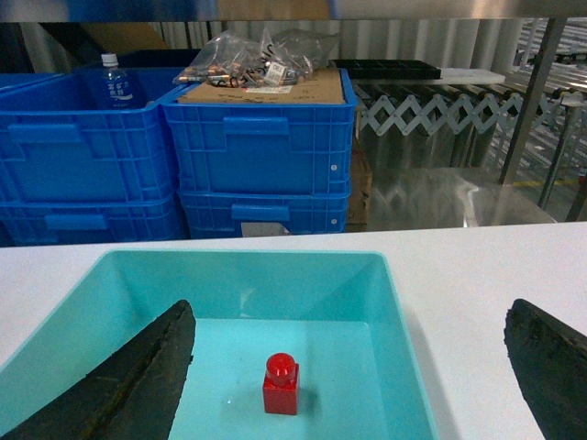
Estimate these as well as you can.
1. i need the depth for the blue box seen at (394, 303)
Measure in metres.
0.331 m
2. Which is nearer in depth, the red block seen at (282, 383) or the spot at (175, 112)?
the red block seen at (282, 383)
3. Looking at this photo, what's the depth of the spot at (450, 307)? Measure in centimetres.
47.1 cm
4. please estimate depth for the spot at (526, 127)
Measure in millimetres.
1273 mm
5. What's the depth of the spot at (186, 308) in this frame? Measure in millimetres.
96 mm
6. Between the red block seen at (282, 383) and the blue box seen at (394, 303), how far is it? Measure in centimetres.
12.3 cm
